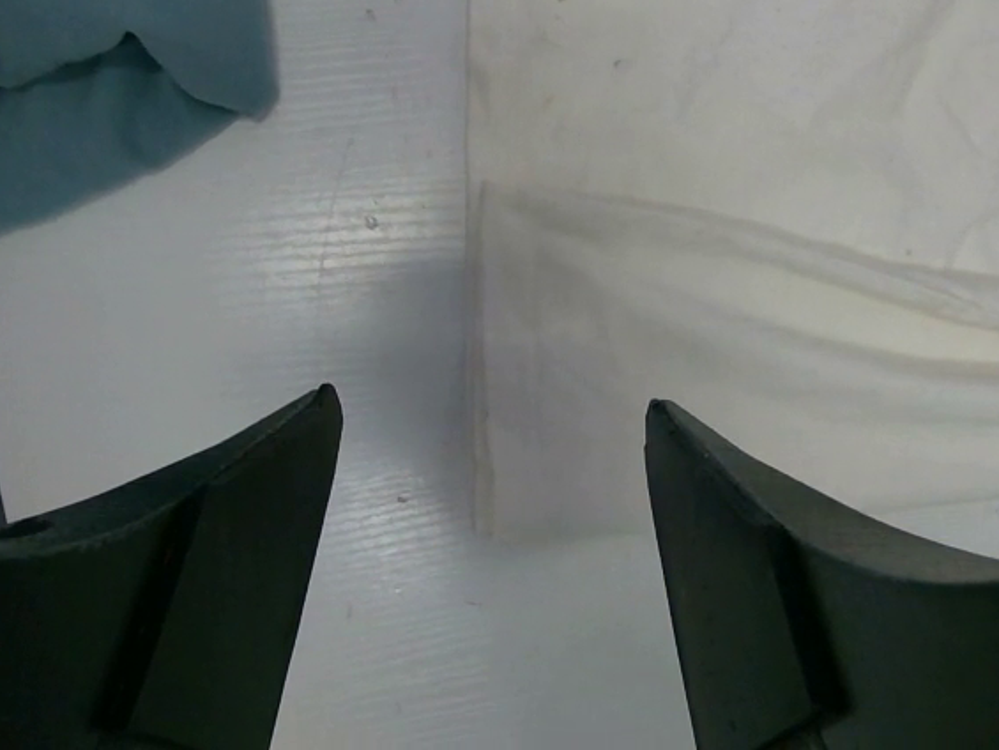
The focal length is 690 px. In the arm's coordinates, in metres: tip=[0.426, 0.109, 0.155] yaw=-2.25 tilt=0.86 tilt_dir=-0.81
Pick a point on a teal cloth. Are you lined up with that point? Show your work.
Teal cloth: at (115, 46)
Going straight down, the gripper lands at: (457, 360)
Offset right in the picture ≈ -0.124 m
Offset up in the picture ≈ 0.114 m
Picture right, in the arm's axes = (cos(yaw), sin(yaw)) = (cos(-2.25), sin(-2.25)) = (-0.628, -0.778)
Picture up, in the arm's axes = (-sin(yaw), cos(yaw)) = (0.778, -0.628)
Move = offset right * picture right + offset up * picture up = -0.124 * (-0.628, -0.778) + 0.114 * (0.778, -0.628) = (0.167, 0.025) m
New position = tip + move = (0.426, 0.109) + (0.167, 0.025) = (0.593, 0.134) m
Length of the move = sqrt(0.167^2 + 0.025^2) = 0.169 m
Lined up (within 0.02 m)? 0.169 >= 0.02, so no
